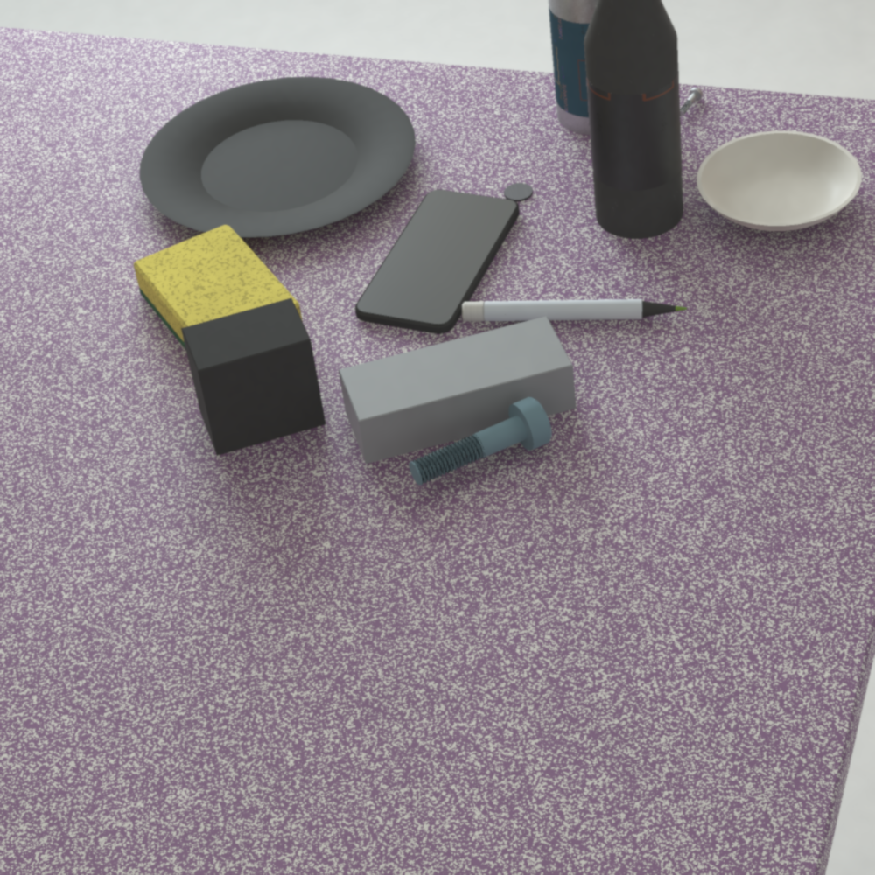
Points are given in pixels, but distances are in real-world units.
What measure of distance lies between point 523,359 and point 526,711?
10.10 inches

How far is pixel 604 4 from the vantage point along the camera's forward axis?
4.627ft

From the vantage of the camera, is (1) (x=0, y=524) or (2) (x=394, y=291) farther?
(2) (x=394, y=291)

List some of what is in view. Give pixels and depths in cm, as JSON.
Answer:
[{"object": "block", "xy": [455, 388], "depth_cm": 135.5}, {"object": "box", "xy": [254, 376], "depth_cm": 135.4}]

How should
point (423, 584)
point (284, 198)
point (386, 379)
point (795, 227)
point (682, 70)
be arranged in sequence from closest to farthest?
1. point (423, 584)
2. point (386, 379)
3. point (795, 227)
4. point (284, 198)
5. point (682, 70)

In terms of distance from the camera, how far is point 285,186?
1588 mm

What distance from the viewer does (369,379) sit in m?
1.369

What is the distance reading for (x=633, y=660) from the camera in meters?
1.223

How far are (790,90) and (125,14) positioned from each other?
109.4 cm

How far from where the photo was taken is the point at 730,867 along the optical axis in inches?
43.83

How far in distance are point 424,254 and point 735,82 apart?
6.151 ft

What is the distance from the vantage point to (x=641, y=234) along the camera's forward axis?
1504 mm

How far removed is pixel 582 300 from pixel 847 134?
0.872 feet

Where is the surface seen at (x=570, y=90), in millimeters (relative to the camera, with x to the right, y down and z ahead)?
(94, -247, 1587)

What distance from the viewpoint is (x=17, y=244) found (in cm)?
157.5

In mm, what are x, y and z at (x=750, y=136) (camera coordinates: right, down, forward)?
(217, -209, 1545)

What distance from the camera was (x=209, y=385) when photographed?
1348 mm

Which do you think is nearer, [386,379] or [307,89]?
[386,379]
